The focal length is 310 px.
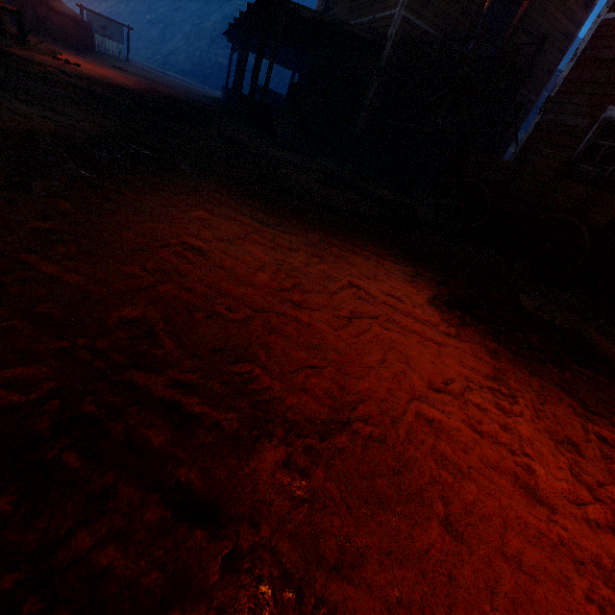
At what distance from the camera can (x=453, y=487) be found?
1.31 meters

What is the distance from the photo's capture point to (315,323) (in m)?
2.01

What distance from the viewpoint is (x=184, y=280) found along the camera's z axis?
1.93 metres

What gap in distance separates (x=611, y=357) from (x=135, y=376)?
468cm

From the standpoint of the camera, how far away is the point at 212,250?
235 centimetres

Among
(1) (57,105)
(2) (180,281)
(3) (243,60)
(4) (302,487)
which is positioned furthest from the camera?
(3) (243,60)

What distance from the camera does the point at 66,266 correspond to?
1.65 meters

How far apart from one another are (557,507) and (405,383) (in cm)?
84

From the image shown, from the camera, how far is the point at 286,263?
8.64ft

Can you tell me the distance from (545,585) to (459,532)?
308mm

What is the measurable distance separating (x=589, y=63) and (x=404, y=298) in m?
8.92

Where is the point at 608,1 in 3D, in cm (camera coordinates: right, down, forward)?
(667, -678, 681)

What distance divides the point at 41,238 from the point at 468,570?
260cm

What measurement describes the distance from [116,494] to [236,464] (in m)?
0.36

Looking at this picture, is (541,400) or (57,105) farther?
(57,105)

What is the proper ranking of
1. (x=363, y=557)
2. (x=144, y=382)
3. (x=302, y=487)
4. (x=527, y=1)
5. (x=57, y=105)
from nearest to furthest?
1. (x=363, y=557)
2. (x=302, y=487)
3. (x=144, y=382)
4. (x=57, y=105)
5. (x=527, y=1)

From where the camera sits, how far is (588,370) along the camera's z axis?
9.45 feet

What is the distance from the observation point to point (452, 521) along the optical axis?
1.19m

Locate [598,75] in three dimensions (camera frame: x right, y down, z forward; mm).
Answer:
(6492, -5183, 6867)

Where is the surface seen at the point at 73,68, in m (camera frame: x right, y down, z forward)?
(-6.96, -7.10, 9.15)

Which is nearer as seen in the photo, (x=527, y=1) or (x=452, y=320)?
(x=452, y=320)

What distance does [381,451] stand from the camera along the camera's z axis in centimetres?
135
